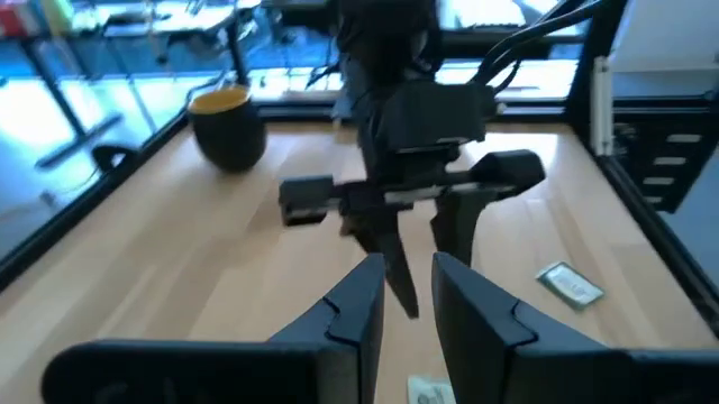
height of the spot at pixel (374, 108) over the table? about 19.6 centimetres
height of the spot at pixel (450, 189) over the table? about 14.7 centimetres
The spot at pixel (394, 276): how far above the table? about 11.9 centimetres
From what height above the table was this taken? about 29.9 centimetres
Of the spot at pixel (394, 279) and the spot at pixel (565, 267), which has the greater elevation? the spot at pixel (394, 279)
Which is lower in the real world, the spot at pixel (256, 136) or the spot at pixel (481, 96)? the spot at pixel (256, 136)
